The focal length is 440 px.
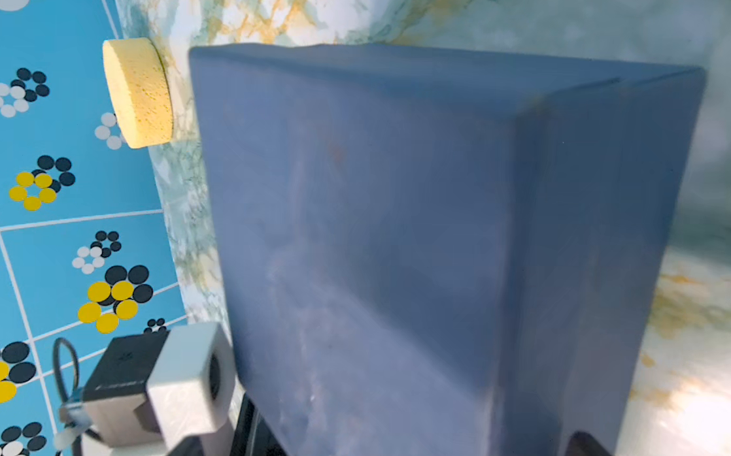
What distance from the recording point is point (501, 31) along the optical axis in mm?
134

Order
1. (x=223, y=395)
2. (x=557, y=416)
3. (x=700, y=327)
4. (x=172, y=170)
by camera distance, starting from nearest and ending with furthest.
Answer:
(x=557, y=416)
(x=700, y=327)
(x=223, y=395)
(x=172, y=170)

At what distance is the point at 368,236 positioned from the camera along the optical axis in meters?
0.09

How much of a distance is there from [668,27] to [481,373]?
90 mm

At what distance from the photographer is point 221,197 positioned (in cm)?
14.9

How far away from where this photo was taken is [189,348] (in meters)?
0.18

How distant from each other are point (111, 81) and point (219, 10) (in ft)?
0.77

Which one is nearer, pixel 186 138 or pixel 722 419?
pixel 722 419

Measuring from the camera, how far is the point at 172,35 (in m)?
0.38

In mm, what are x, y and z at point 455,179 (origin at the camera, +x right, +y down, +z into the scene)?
(14, -7, 64)

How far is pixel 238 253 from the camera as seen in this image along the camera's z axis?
149mm

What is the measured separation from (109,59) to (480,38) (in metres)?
0.43

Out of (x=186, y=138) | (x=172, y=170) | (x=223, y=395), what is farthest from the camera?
(x=172, y=170)

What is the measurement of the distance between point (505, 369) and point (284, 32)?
215mm

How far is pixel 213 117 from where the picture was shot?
13.5 cm

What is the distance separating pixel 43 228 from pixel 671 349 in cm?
68.8

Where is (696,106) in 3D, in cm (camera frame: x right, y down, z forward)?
(7.5, -2.6, 9.5)

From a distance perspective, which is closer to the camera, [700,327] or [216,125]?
[700,327]

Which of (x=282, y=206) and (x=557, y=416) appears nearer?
(x=557, y=416)

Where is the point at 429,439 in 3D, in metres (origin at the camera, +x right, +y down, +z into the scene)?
(0.013, 0.039, 0.088)

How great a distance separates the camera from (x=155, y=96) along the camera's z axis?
423 mm

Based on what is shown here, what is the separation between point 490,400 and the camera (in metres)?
0.07

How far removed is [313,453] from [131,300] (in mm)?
626
